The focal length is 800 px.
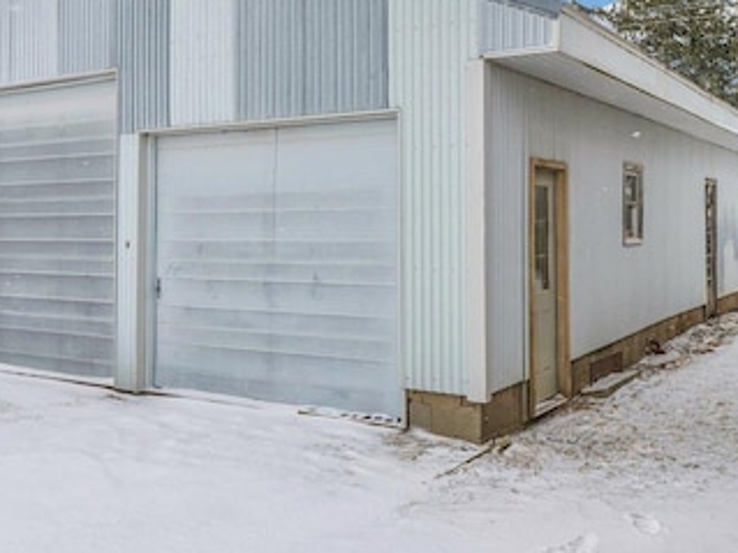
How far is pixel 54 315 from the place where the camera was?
24.4 ft

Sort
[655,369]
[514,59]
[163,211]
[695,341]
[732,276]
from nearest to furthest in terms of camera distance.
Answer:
[514,59] < [163,211] < [655,369] < [695,341] < [732,276]

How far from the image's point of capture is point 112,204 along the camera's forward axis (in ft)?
22.9

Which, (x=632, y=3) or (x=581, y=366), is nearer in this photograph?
(x=581, y=366)

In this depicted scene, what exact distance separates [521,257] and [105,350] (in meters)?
3.78

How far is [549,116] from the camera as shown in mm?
6214

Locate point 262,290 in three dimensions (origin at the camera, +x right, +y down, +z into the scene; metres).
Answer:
(-0.84, 0.10, 6.30)

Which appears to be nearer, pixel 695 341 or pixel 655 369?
pixel 655 369

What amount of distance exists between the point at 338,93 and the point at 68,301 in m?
3.42

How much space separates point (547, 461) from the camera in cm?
502

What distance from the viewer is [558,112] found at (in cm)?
639

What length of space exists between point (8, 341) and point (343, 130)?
422cm

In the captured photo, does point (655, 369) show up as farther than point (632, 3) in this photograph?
No

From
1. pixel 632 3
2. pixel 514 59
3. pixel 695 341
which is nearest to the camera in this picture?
pixel 514 59

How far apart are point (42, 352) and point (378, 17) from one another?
4.56 meters

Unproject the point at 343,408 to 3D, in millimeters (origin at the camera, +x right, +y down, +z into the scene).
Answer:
(-193, 949, 5977)

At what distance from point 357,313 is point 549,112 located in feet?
7.08

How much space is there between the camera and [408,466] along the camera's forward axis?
4865 mm

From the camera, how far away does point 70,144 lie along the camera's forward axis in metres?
7.21

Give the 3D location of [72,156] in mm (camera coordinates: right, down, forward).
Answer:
(-2737, -1110, 7206)

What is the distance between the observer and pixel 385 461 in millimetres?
4951

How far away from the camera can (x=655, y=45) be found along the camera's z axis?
26.6 m

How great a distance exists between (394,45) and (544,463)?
2.86 m
